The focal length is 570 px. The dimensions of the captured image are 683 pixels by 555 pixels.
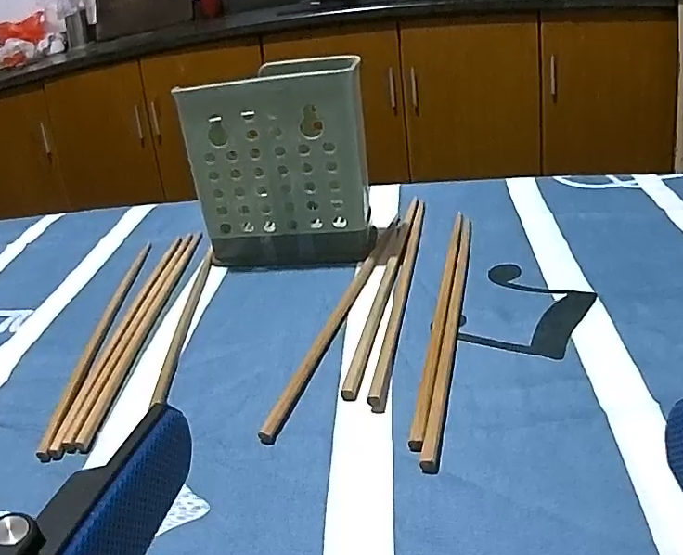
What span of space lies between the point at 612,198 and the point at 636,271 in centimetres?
14.4

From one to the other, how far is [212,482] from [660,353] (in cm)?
24.8

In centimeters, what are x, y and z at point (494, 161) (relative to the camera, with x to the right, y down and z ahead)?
(43.5, -33.2, 158.1)

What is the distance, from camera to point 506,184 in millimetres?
539

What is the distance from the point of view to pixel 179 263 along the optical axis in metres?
0.465

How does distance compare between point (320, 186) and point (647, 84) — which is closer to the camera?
point (320, 186)

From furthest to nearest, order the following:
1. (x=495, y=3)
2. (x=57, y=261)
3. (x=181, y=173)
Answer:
1. (x=181, y=173)
2. (x=495, y=3)
3. (x=57, y=261)

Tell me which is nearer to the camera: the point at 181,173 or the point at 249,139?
the point at 249,139

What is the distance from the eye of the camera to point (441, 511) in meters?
0.225

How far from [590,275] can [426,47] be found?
4.065ft

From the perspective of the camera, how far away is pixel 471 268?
0.404 meters

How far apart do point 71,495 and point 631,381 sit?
273mm

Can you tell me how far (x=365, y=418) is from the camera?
0.933 feet

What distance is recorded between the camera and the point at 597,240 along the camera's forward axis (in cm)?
41.4

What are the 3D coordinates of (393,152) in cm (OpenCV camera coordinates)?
(14.6, -35.5, 160.4)

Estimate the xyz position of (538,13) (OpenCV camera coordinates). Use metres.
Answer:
(0.514, -0.710, 1.355)

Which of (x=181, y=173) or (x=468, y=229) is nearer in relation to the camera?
(x=468, y=229)

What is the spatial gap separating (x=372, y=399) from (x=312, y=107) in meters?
0.204

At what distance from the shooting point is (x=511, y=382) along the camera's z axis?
290 mm

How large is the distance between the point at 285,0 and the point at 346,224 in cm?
181.1

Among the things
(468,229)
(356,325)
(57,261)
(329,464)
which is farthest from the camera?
(57,261)

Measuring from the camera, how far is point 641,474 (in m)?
0.217

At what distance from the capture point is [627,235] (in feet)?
1.367
